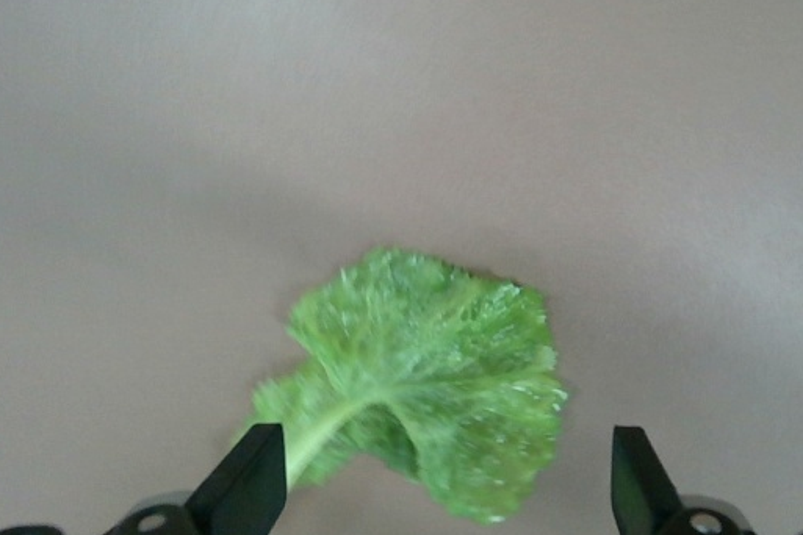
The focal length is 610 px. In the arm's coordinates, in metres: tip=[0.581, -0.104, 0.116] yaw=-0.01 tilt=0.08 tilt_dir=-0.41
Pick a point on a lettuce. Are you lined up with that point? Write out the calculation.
Lettuce: pixel (426, 387)
Spot straight below the gripper: (444, 344)
Offset right in the picture ≈ -0.008 m
Offset up in the picture ≈ -0.018 m
Picture right, in the arm's axes = (cos(yaw), sin(yaw)) = (cos(-0.01), sin(-0.01)) = (1.000, -0.010)
Picture up, in the arm's axes = (-sin(yaw), cos(yaw)) = (0.010, 1.000)
Move = offset right × picture right + offset up × picture up = -0.008 × (1.000, -0.010) + (-0.018) × (0.010, 1.000) = (-0.008, -0.018) m
New position = tip + move = (0.581, -0.104) + (-0.008, -0.018) = (0.573, -0.122) m
Length of the move = √((-0.008)² + (-0.018)²) = 0.01970 m
Lined up (within 0.02 m)? 0.01970 < 0.02, so yes
